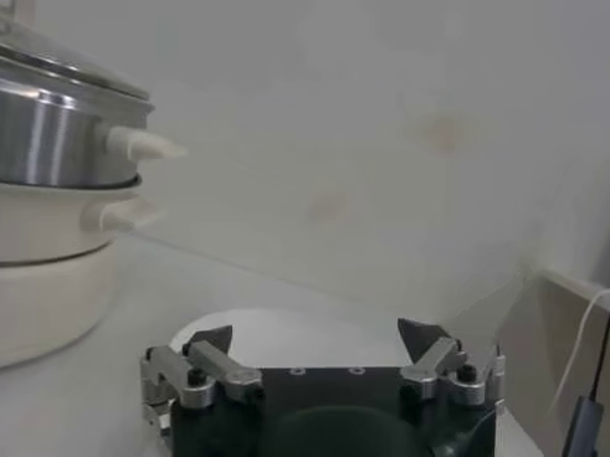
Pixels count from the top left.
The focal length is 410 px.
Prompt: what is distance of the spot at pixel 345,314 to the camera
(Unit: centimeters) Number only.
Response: 63.7

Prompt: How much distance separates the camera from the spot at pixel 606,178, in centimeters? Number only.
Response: 67.8

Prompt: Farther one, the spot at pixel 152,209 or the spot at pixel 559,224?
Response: spot at pixel 559,224

